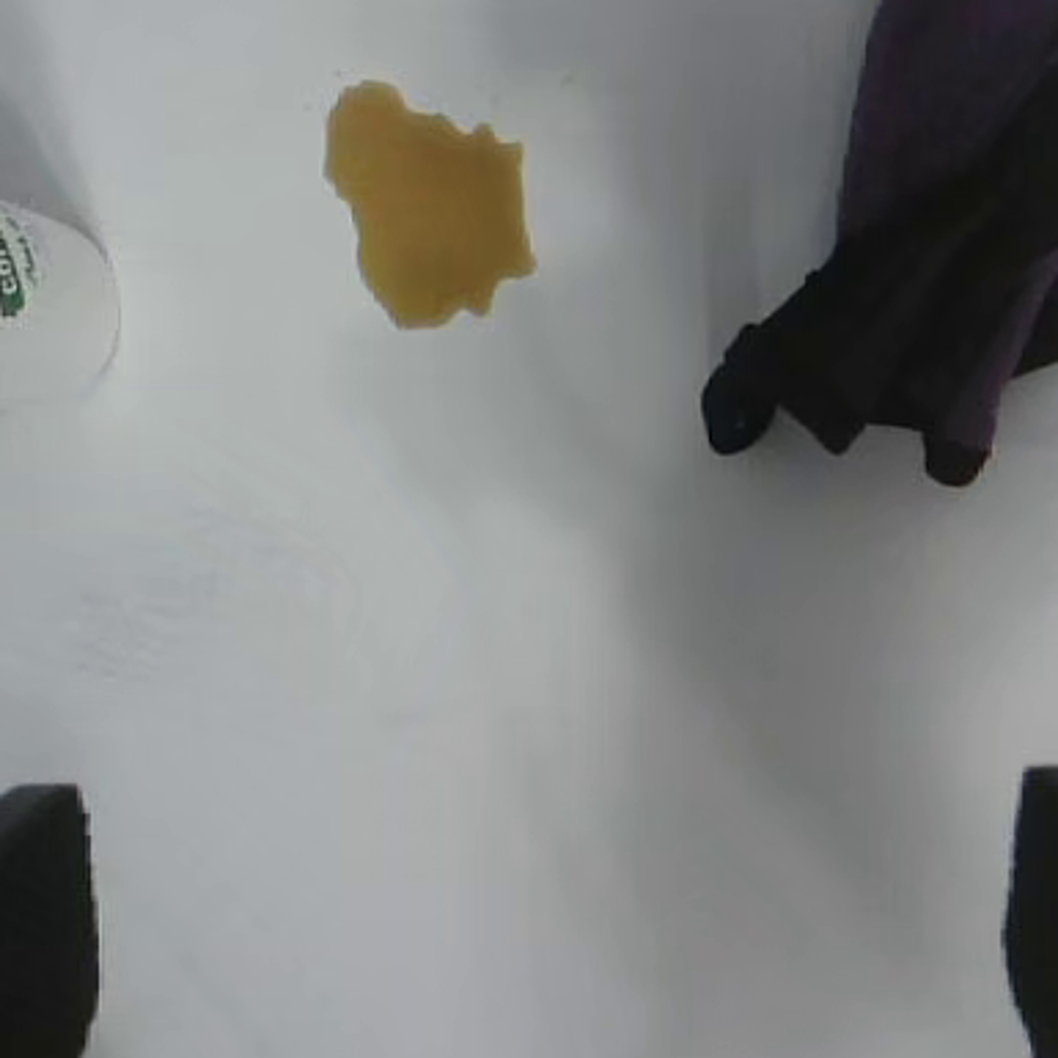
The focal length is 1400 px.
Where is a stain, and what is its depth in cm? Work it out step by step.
Position in the image: (435, 190)
Edges: (417, 112), (443, 322)
Span in pixels = √((443 − 417)² + (322 − 112)²) = 212 px
Actual span ≈ 5.3 cm
Depth = focal length × actual span ÷ span in pixels = 1400 × 5.3 ÷ 212 = 35.0 cm
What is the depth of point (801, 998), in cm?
31.8
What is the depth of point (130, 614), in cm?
43.7
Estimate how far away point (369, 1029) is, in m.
0.396
